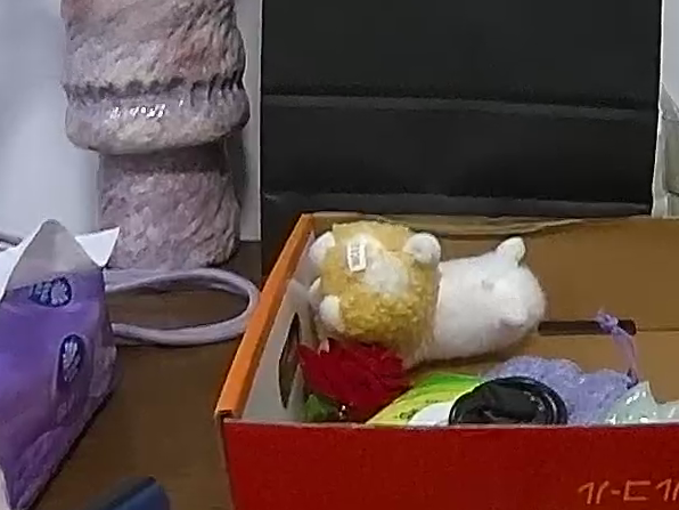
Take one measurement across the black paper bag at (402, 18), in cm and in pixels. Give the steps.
Physical span ~ 24.7 cm
Edges: (261, 16), (662, 24)
Span in the image = sqrt((662 - 261)**2 + (24 - 16)**2) = 401 px
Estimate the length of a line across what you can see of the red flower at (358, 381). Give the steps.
Physical span ~ 4.6 cm
Edges: (304, 381), (409, 381)
Span in the image = 409 - 304 = 105 px
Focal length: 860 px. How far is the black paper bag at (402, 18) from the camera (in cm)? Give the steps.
Distance from the camera = focal length * physical span / span in the image = 860 * 24.7 / 401 = 53.0 cm
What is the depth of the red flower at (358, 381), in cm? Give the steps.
Distance from the camera = focal length * physical span / span in the image = 860 * 4.6 / 105 = 37.7 cm
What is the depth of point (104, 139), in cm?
52.6
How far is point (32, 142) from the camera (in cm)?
65.8
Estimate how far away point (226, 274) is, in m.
0.542
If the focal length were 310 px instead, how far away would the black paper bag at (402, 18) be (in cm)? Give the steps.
Distance from the camera = focal length * physical span / span in the image = 310 * 24.7 / 401 = 19.1 cm
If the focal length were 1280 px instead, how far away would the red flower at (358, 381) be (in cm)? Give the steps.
Distance from the camera = focal length * physical span / span in the image = 1280 * 4.6 / 105 = 56.1 cm
